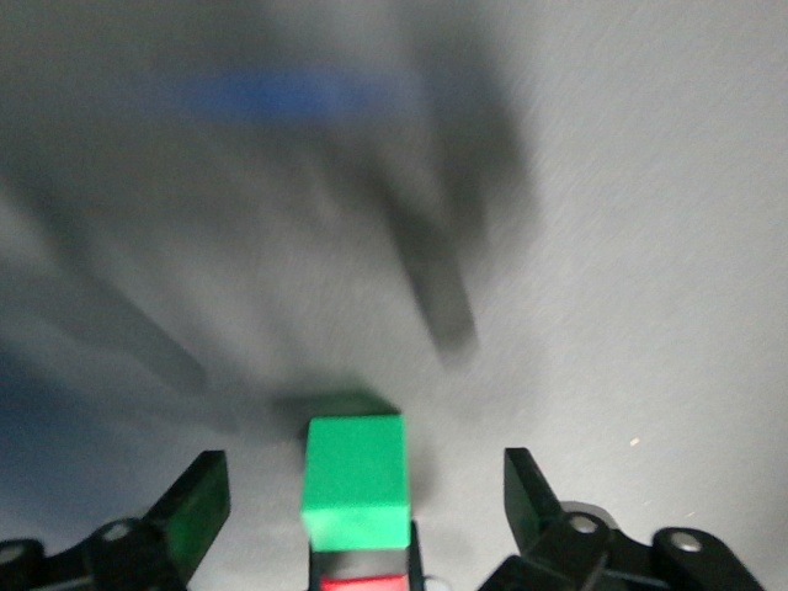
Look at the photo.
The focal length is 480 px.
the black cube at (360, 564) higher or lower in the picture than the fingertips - lower
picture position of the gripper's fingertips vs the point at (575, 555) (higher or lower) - higher
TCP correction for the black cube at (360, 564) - left 0.5 cm and down 4.5 cm
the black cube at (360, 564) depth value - 18.9 cm
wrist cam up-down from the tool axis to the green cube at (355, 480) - up 0.6 cm
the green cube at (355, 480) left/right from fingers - left 0.3 cm
